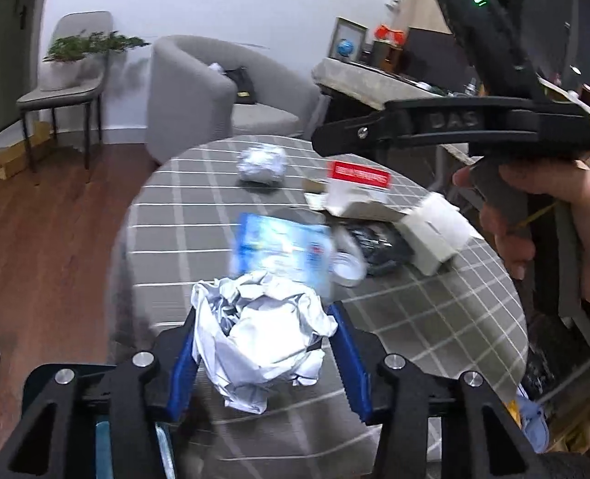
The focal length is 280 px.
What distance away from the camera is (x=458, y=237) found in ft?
0.825

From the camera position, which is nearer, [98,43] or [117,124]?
[98,43]

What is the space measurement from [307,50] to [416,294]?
173.9 cm

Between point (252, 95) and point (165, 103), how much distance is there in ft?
1.631

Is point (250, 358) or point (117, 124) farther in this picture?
point (117, 124)

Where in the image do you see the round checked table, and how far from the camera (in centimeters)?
(431,320), 21.9 centimeters

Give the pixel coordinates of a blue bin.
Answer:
[104,435]

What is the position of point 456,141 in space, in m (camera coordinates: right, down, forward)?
(0.072, -0.042, 0.104)

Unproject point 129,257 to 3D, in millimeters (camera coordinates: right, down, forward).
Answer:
(-121, 14, 182)

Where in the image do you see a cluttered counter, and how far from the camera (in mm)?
(408, 86), 1020 mm

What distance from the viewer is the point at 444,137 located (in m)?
0.105

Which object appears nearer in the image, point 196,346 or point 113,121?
point 196,346

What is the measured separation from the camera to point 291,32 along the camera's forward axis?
135.8 centimetres

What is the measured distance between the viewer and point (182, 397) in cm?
6.9

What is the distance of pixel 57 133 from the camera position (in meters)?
1.133

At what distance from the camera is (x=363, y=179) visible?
28.4 cm

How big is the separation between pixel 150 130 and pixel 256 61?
672 mm

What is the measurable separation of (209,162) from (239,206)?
9.6 cm

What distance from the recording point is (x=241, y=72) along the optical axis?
1.263 metres

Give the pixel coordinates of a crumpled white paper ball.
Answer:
(265, 334)

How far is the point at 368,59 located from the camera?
1.548 m
